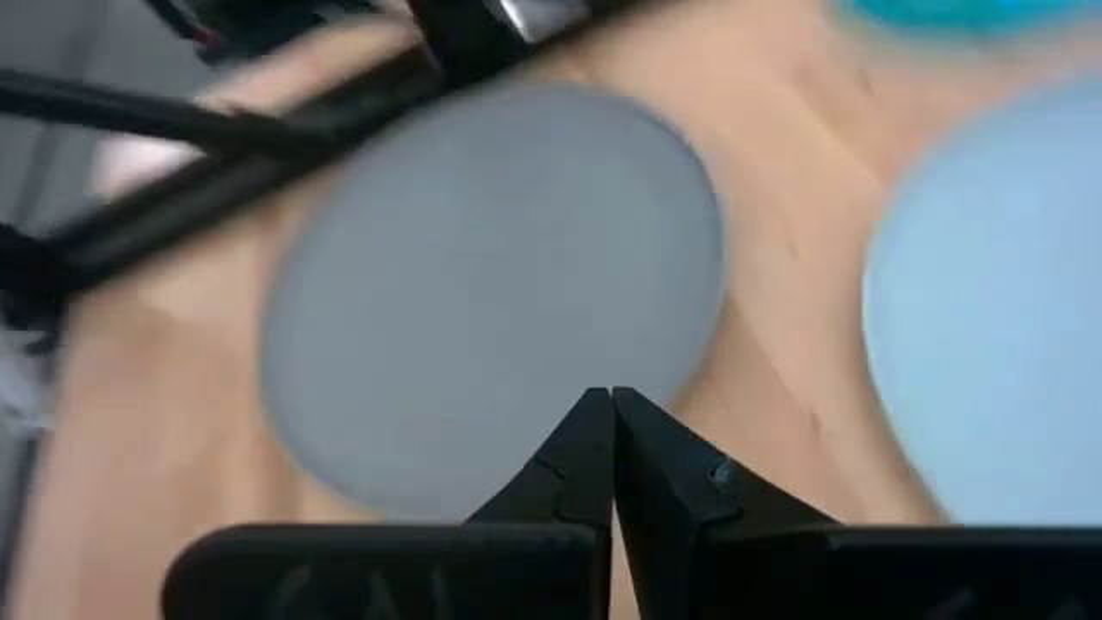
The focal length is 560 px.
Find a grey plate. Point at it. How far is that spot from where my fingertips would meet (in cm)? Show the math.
Where the fingertips would meet: pixel (605, 408), depth ≈ 10.9 cm
Grey plate: pixel (500, 283), depth ≈ 30.1 cm
Forward = object depth − fingertip depth = 30.1 − 10.9 = 19.2 cm
Right of the fingertips ≈ -3.8 cm
Down from the fingertips ≈ -3.5 cm
Distance = √(forward² + right² + down²) = √(19.2² + (-3.8)² + (-3.5)²) = 19.9 cm
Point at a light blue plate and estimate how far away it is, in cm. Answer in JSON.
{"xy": [985, 255], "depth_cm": 22.4}
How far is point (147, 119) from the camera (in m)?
0.334
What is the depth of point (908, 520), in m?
0.198
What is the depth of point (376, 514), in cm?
25.8
